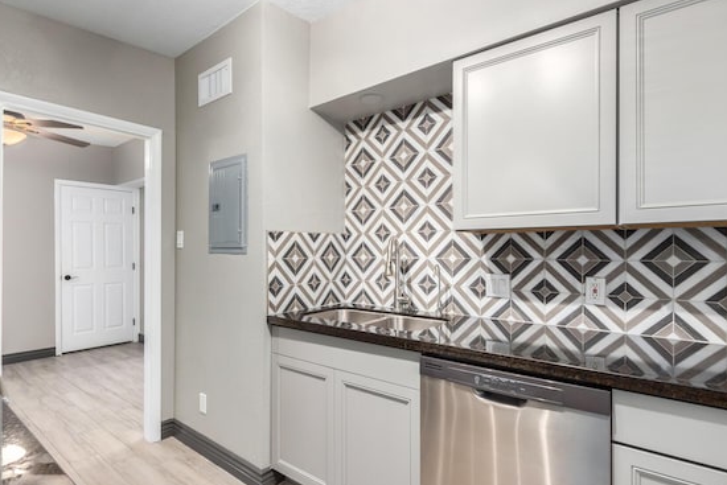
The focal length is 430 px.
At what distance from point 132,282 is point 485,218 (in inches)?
211

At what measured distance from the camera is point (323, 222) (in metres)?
2.64

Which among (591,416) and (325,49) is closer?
(591,416)

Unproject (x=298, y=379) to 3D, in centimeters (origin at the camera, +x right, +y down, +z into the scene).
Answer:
(-34, 72, 221)

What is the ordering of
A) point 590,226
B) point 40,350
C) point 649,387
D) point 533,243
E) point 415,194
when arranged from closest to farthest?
point 649,387
point 590,226
point 533,243
point 415,194
point 40,350

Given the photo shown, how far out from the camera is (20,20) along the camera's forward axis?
2.32 metres

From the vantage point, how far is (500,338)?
172 cm

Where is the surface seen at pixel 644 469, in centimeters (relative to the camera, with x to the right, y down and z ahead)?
(79, 64, 125)

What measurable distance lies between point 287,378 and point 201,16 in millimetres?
2136

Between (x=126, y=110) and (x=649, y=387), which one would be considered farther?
(x=126, y=110)

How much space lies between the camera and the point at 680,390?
1166 mm

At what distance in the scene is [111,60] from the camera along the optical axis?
2701 millimetres

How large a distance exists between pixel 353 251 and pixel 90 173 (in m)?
4.46

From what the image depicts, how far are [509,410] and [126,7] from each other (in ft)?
9.07

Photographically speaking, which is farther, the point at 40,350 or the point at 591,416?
the point at 40,350

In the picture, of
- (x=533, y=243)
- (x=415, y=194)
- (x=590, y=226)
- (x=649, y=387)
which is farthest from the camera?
(x=415, y=194)

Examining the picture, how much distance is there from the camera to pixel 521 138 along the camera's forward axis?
5.79ft

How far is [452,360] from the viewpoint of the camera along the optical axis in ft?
5.26

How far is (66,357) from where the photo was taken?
4896 millimetres

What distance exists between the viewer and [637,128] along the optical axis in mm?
1529

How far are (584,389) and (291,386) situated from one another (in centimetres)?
143

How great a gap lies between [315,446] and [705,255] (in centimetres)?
184

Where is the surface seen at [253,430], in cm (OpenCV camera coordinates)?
(-62, 104, 235)
